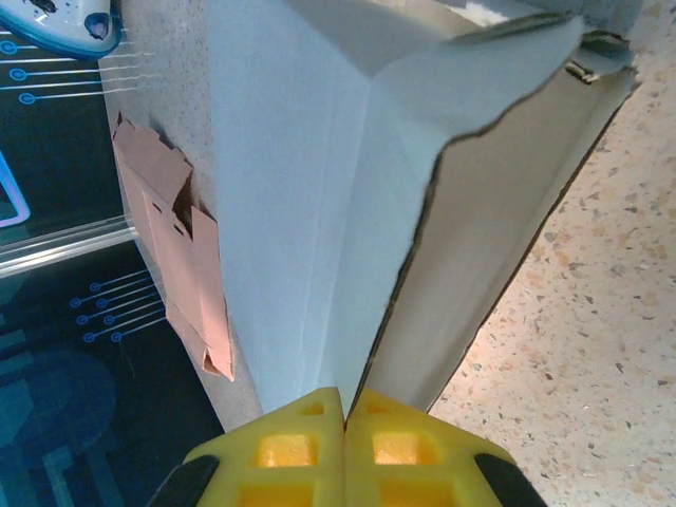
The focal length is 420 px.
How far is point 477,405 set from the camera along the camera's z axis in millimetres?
153

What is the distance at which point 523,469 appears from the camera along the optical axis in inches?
5.72

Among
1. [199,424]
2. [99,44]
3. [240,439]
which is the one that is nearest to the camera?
[240,439]

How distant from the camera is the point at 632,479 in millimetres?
112

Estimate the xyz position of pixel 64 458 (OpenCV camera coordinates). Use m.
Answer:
(-0.423, 0.310, 0.630)

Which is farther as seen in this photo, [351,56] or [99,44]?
[99,44]

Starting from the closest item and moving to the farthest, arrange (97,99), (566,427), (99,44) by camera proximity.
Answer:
(566,427) → (99,44) → (97,99)

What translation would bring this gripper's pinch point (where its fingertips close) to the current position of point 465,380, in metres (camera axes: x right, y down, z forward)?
(0.046, 0.012, 0.062)

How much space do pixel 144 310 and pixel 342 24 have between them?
81.1 cm

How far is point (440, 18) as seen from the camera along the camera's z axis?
108 mm

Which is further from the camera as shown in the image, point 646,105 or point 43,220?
point 43,220

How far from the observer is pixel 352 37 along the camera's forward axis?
0.245ft

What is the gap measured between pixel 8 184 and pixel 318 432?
0.77 m

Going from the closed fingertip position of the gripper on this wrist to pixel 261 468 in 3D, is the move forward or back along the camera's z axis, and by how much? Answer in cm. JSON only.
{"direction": "back", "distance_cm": 3.3}

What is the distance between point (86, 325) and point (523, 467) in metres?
0.79

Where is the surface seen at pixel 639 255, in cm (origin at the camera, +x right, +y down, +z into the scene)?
(6.8, -0.1, 9.3)

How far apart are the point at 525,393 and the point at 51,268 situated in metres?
0.87

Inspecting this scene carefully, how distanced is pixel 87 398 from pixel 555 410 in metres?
0.76

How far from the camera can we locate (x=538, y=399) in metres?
0.13

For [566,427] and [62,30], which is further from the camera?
[62,30]

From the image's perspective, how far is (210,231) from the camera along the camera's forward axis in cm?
34.3

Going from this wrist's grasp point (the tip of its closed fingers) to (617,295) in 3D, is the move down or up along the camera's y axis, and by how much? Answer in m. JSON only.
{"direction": "up", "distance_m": 0.025}

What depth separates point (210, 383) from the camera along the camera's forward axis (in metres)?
0.62

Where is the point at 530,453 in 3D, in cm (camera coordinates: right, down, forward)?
(6.5, 6.7, 14.0)

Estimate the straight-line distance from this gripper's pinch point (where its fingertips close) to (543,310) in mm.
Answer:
65

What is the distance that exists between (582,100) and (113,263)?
2.897 feet

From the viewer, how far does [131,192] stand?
518 millimetres
